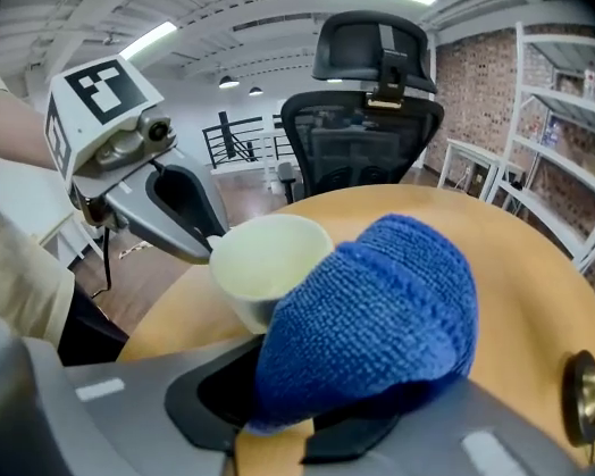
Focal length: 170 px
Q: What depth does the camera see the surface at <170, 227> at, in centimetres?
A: 11.1 centimetres
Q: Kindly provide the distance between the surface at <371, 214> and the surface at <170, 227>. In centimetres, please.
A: 30.6 centimetres
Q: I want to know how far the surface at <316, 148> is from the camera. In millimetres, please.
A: 530 millimetres
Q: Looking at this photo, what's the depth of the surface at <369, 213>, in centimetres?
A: 31.0 centimetres
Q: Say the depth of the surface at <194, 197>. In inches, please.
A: 5.8 inches
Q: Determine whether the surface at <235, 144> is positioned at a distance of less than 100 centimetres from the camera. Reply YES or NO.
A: NO
